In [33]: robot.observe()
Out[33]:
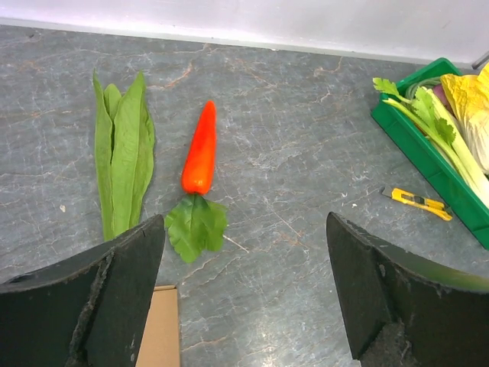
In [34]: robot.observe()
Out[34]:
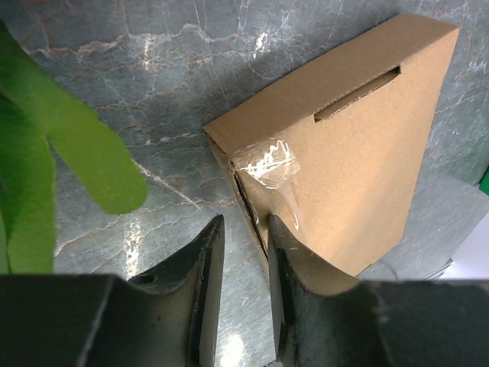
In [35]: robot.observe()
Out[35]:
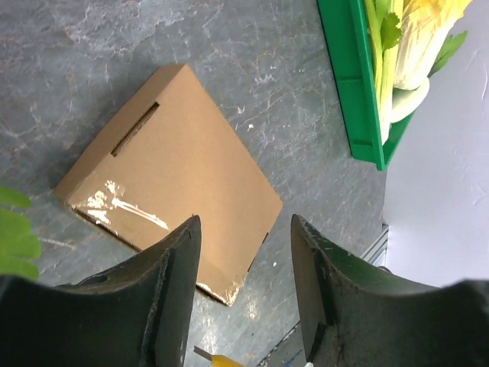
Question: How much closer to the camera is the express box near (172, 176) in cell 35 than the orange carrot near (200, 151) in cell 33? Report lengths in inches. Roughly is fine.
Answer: 8 in

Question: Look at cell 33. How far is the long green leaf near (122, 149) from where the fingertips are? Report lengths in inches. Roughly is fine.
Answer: around 12 in

